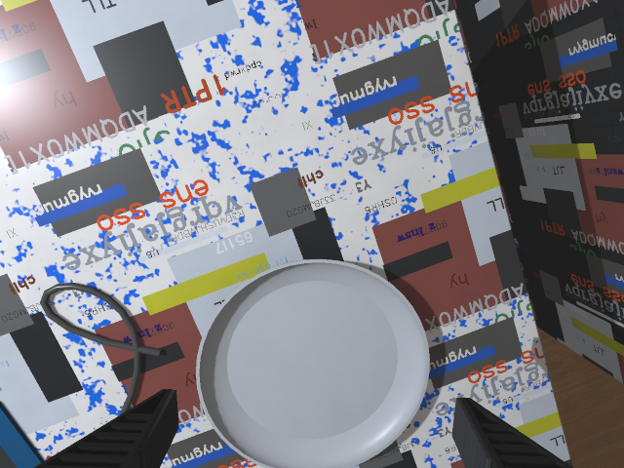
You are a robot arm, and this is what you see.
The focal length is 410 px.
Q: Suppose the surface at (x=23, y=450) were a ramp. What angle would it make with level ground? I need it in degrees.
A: 1
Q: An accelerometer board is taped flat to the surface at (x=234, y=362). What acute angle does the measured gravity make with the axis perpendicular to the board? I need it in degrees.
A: 0
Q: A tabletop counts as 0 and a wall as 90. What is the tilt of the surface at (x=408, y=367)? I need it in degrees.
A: 28
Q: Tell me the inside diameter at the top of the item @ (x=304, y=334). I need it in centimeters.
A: 21
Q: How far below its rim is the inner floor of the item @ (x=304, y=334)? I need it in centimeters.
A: 2
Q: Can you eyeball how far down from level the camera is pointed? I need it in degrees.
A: 78
